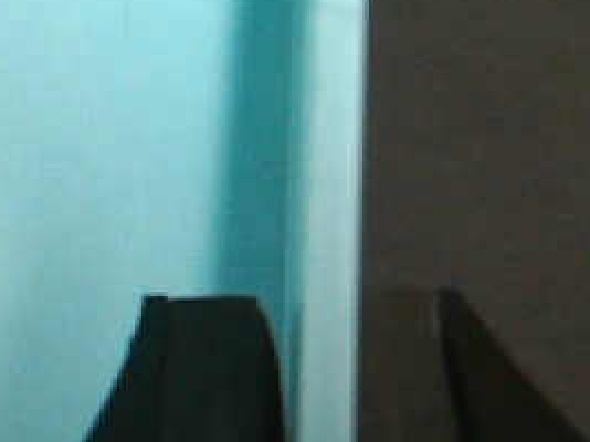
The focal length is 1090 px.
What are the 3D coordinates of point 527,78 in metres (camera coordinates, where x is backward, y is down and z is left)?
(-0.495, -0.065, -0.106)

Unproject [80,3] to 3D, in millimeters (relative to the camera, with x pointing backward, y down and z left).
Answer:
(-211, -43, 42)

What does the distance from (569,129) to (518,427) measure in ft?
1.342

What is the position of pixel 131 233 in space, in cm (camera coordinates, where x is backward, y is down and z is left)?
(-20.8, 0.2, 3.1)

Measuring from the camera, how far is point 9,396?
0.676 feet

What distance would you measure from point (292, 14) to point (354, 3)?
114 mm

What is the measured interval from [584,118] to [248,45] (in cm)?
30.4

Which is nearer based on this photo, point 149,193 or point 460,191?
point 149,193

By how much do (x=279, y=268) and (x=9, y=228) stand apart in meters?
0.052

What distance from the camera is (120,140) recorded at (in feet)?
0.681

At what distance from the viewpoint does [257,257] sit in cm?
21.3

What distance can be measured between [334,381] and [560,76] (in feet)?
1.392

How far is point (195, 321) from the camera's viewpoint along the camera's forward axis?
0.108 m

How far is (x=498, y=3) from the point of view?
51.7 cm

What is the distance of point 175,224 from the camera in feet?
0.684

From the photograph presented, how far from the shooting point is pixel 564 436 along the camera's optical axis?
0.091 meters

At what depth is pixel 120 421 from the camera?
9.5cm

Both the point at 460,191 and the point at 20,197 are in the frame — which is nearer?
the point at 20,197

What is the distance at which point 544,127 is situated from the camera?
483 millimetres
